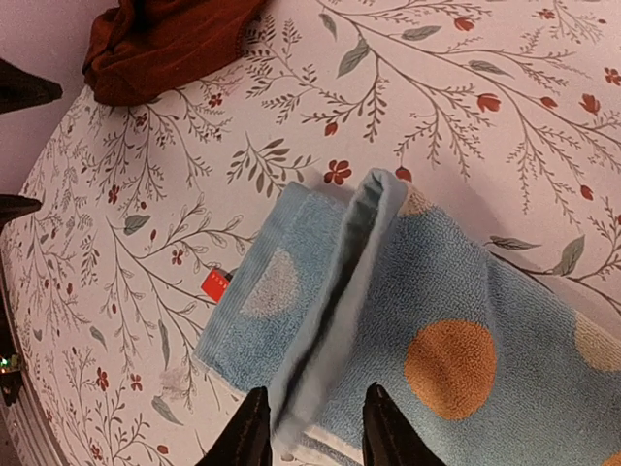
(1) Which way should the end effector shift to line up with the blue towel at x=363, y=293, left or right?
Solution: right
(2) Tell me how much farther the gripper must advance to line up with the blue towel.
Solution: 2.4 in
